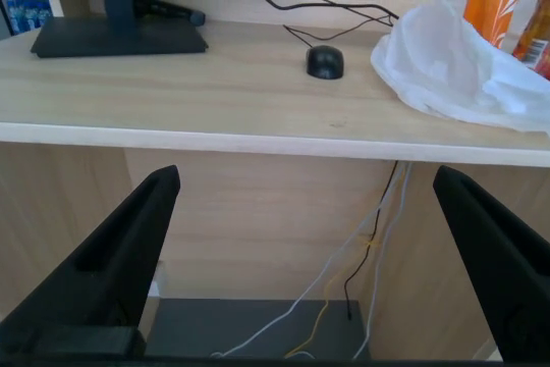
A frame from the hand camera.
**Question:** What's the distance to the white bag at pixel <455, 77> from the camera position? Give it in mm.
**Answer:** 337 mm.

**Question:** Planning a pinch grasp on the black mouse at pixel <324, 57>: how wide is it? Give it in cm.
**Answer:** 5.0 cm.

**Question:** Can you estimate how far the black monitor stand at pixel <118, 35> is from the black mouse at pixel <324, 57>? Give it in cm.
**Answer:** 31.1 cm.

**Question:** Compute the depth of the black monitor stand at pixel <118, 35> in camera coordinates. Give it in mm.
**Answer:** 493 mm.

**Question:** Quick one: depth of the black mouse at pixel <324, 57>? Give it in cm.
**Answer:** 44.4 cm.

